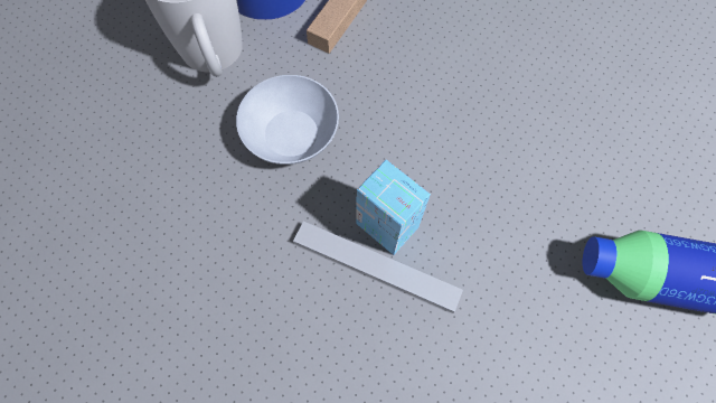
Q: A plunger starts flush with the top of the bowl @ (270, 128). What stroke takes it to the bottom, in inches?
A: Around 1.0 inches
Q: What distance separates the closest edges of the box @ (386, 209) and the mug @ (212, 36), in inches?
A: Around 6.6 inches
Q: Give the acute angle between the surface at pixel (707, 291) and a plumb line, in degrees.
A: Around 47 degrees
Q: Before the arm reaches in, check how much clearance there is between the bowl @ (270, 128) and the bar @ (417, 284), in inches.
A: Around 1.9 inches
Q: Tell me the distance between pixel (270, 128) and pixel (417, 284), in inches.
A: Around 7.5 inches
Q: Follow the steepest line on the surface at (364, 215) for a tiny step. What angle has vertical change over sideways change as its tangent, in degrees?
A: Around 90 degrees
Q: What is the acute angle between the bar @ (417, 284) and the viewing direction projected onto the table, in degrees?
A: Around 67 degrees
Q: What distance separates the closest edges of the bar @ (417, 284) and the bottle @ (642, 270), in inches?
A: Around 3.7 inches
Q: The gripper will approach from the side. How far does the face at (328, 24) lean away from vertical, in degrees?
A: Around 90 degrees
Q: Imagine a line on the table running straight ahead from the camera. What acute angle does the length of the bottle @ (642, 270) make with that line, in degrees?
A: Around 80 degrees
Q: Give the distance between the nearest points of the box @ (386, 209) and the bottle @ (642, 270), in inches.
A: Around 5.2 inches
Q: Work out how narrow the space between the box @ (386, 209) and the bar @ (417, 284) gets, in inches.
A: Around 0.2 inches
